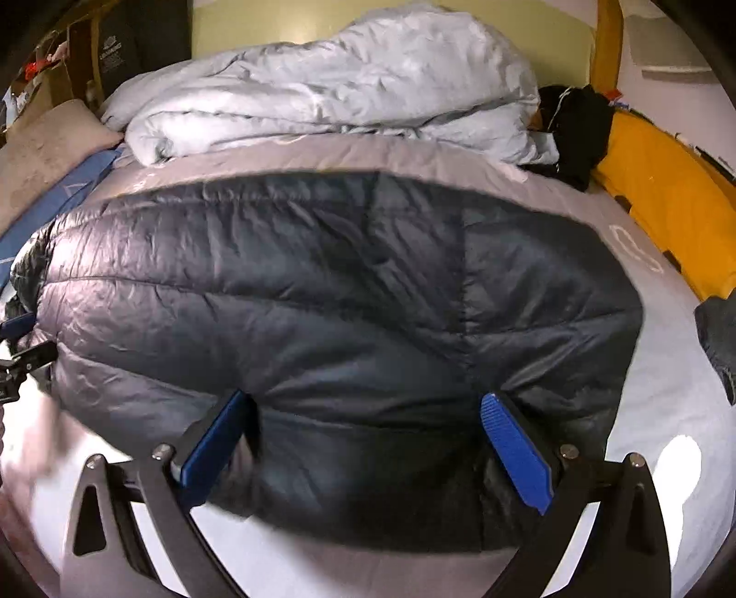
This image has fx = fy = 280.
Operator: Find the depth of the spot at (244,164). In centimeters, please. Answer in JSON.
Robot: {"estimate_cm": 44.0}
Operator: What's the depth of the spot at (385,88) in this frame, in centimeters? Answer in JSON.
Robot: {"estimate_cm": 41.1}
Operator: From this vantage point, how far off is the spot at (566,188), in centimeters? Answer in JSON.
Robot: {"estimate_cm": 40.7}
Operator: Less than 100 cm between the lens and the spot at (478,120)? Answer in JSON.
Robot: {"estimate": true}
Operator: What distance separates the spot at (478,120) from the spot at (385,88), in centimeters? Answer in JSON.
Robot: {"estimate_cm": 18.9}
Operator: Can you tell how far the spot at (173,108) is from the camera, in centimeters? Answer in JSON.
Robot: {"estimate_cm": 43.2}
